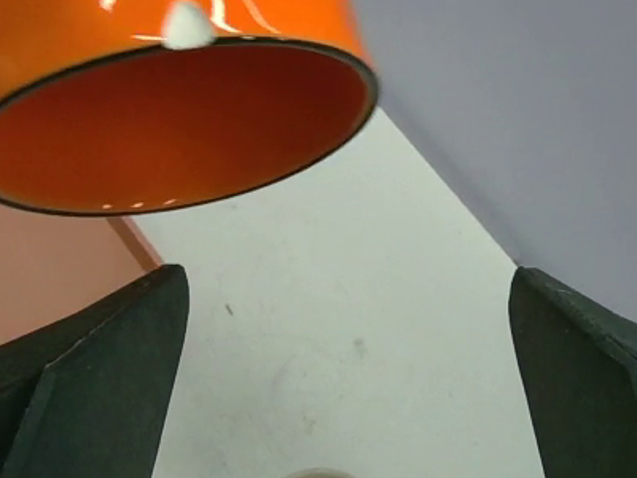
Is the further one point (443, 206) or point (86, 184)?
point (443, 206)

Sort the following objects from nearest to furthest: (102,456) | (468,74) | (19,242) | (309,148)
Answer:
(102,456) → (309,148) → (19,242) → (468,74)

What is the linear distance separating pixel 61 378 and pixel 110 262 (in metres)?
0.49

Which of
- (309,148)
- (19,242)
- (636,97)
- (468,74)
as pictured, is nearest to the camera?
(309,148)

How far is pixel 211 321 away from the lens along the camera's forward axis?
1.867 feet

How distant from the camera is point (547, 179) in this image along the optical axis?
709mm

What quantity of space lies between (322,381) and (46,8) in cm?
49.4

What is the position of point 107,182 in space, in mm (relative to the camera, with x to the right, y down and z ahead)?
(-57, -16, 174)

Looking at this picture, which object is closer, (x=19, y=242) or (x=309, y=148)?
(x=309, y=148)

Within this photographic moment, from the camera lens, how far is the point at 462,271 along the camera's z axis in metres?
0.72

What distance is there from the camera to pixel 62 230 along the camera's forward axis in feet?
1.83

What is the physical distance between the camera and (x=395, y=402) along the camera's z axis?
1.918 feet

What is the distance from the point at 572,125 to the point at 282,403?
0.42 metres

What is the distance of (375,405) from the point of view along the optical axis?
57.5 centimetres

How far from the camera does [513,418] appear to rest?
0.62 m

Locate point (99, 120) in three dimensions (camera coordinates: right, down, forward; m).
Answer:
(-0.059, -0.032, 0.171)

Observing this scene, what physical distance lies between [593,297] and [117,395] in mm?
701

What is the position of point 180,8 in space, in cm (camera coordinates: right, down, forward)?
(-2.4, -3.9, 10.7)

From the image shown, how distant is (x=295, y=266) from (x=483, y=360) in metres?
0.22

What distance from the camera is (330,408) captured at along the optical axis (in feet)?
1.83

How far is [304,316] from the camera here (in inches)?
23.89

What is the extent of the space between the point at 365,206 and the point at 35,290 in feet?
1.17
